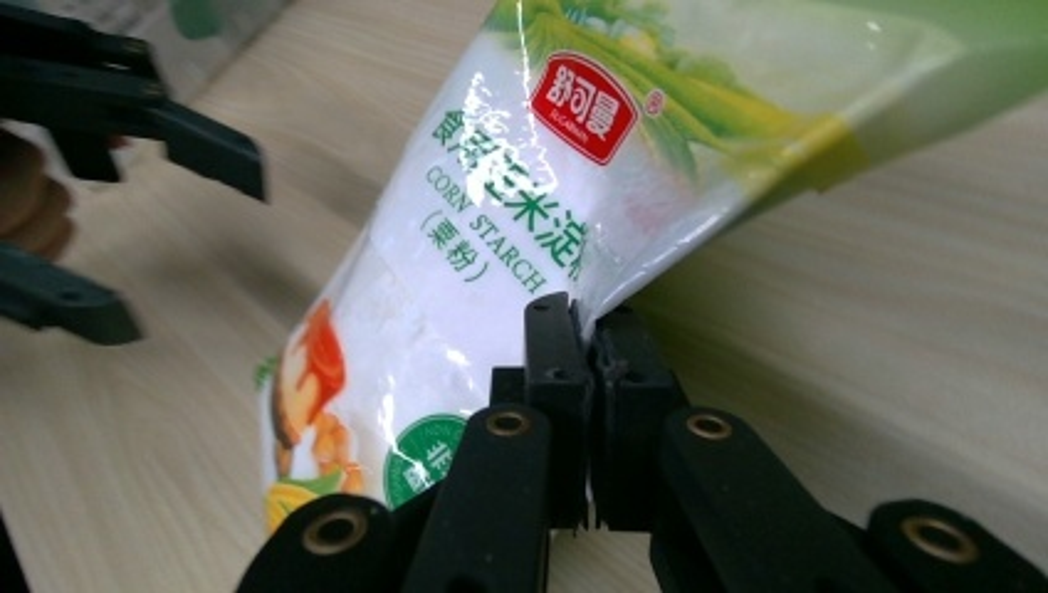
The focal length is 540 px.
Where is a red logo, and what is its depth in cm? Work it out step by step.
Location: (584, 105)
Edge pixels: (560, 134), (606, 72)
Size in the image = sqrt((606 - 560)^2 + (134 - 72)^2) = 77 px
Physical size: about 1.6 cm
Depth = focal length * physical size / size in the image = 540 * 1.6 / 77 = 11.2 cm
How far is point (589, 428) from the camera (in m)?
0.08
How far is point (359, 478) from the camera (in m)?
0.12
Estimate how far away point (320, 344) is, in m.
0.15
